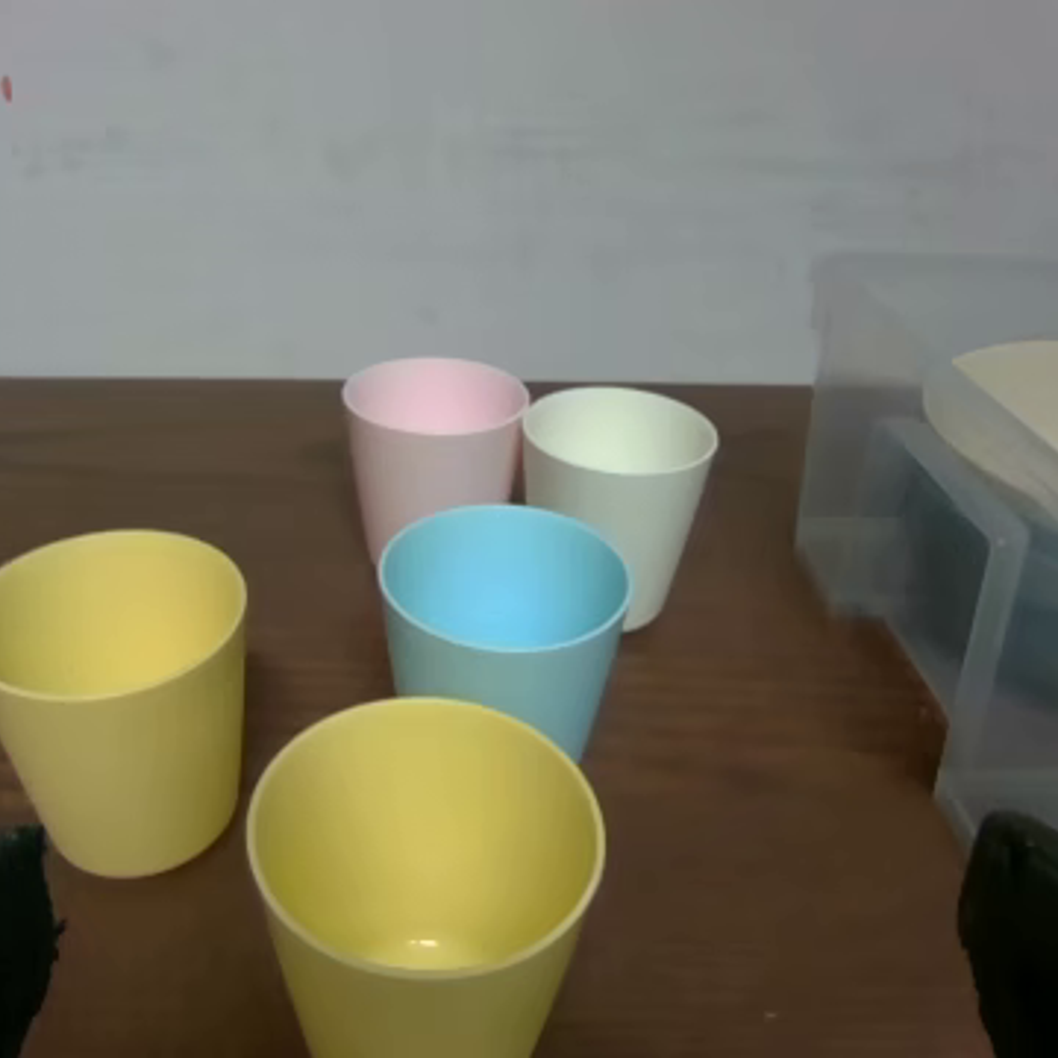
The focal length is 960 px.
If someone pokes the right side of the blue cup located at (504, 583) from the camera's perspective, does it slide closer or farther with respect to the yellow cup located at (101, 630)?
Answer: closer
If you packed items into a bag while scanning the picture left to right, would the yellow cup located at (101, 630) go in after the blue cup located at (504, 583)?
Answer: no
